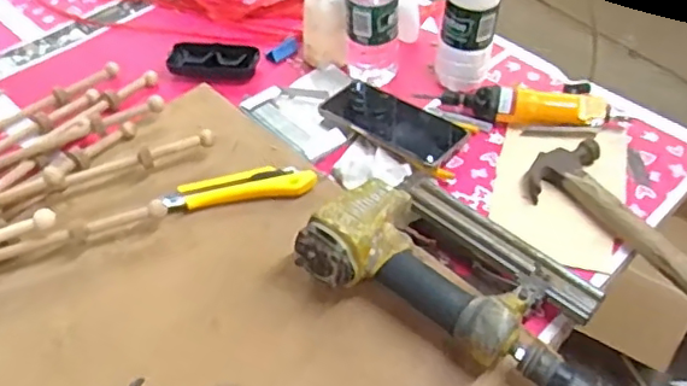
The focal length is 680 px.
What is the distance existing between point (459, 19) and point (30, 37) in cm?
55.1

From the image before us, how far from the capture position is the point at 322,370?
0.55 metres

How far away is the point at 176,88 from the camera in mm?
816

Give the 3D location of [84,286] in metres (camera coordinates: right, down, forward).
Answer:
(-0.232, 0.084, 0.609)

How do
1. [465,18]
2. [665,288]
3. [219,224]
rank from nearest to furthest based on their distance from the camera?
[219,224] < [465,18] < [665,288]

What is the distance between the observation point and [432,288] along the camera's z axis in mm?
562

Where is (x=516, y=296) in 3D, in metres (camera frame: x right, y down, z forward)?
(0.145, 0.086, 0.567)

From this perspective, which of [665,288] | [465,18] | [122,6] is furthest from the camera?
[665,288]

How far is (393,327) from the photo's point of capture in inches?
22.99

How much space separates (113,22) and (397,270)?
0.55 metres

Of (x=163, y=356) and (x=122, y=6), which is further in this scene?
(x=122, y=6)

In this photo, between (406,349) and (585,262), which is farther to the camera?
(585,262)

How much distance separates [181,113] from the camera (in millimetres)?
762

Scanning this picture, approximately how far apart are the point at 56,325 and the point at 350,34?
42.8 cm

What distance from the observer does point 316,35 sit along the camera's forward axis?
80.0 cm

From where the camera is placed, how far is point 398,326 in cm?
58.5

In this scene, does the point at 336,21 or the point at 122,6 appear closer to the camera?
the point at 336,21

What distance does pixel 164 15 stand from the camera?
913 mm

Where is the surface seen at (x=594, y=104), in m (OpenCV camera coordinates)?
(0.269, -0.095, 0.726)

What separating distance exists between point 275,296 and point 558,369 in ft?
0.80

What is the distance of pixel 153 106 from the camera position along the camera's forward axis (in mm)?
730

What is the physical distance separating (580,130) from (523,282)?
0.748 feet
